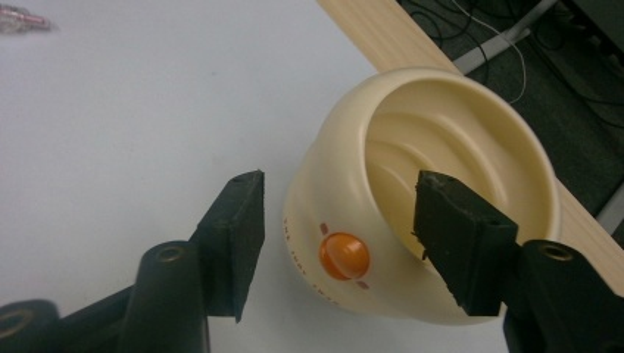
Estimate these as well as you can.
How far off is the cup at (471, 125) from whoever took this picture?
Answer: The camera is 15.2 cm from the cup at (471, 125).
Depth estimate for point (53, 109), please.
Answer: Looks like 18.3 cm.
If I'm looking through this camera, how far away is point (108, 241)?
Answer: Estimated at 16.6 cm.
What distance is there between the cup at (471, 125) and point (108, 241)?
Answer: That's roughly 19.2 cm.
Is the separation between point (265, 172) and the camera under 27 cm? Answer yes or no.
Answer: Yes
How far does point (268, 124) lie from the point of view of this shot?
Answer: Depth: 21.3 cm.
